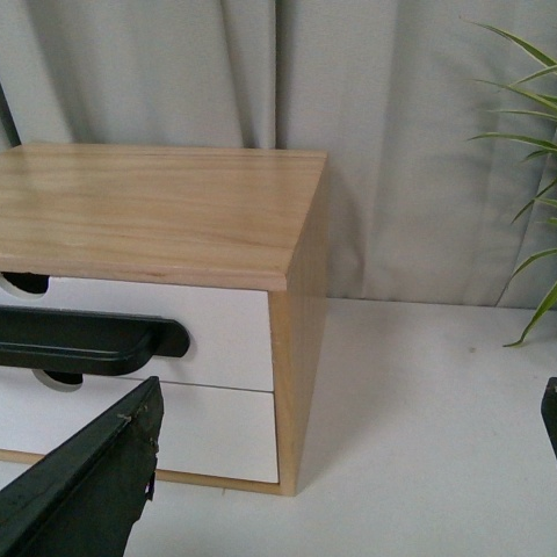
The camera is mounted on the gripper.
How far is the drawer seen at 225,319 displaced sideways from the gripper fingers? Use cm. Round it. left: 6
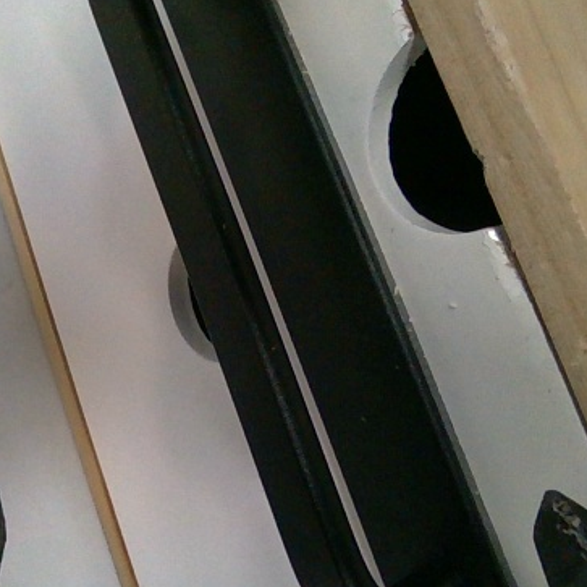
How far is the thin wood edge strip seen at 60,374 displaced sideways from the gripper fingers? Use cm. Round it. left: 7
